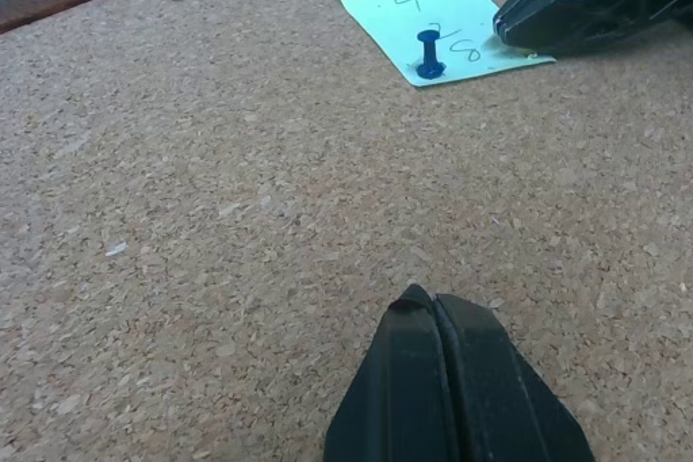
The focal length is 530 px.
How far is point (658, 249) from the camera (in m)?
0.123
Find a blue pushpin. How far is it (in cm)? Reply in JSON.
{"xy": [432, 68], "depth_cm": 16.5}
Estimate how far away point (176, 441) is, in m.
0.090
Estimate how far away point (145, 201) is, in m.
0.125
